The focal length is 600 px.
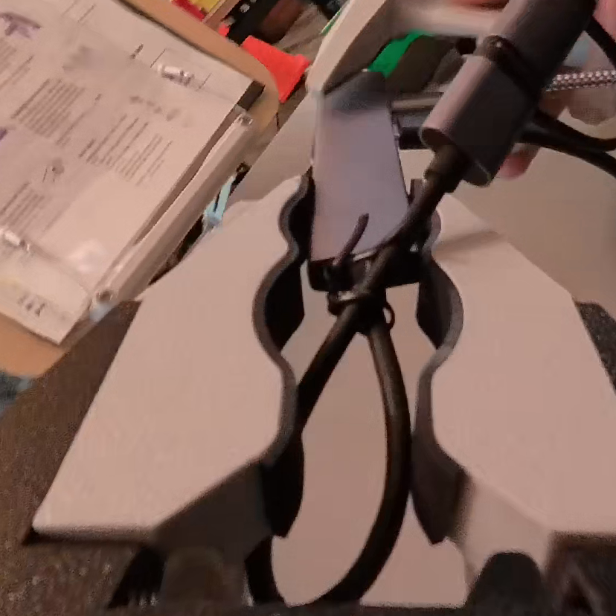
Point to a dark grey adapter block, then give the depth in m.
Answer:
(509, 90), 0.106 m

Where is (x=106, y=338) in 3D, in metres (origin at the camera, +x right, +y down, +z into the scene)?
(-0.029, 0.004, 0.092)

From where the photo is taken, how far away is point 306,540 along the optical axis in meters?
0.323

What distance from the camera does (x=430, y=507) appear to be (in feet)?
0.259

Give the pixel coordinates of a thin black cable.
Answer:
(396,416)

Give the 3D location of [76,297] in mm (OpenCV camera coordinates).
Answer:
(-168, -11, 457)

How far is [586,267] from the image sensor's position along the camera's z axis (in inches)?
11.69

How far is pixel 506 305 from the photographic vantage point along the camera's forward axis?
3.67 inches

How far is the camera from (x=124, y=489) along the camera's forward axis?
7.2cm

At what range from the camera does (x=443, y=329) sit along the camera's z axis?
0.099 m

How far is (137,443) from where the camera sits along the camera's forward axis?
3.02 inches

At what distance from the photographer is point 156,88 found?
1.704 feet
